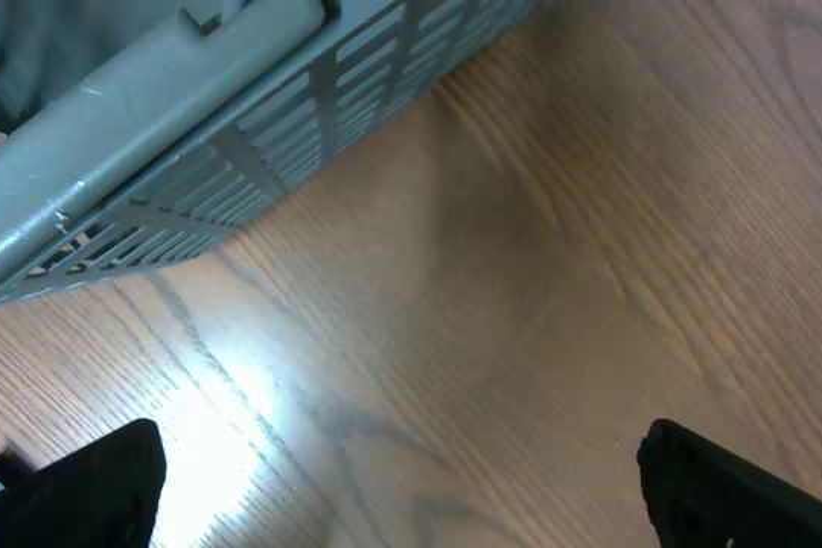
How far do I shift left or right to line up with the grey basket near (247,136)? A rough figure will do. Left by 5 centimetres
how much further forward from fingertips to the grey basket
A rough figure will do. 9 centimetres
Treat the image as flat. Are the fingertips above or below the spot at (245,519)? Above
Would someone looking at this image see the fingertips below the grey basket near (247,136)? Yes
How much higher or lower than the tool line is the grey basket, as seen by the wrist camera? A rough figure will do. Up by 4 centimetres
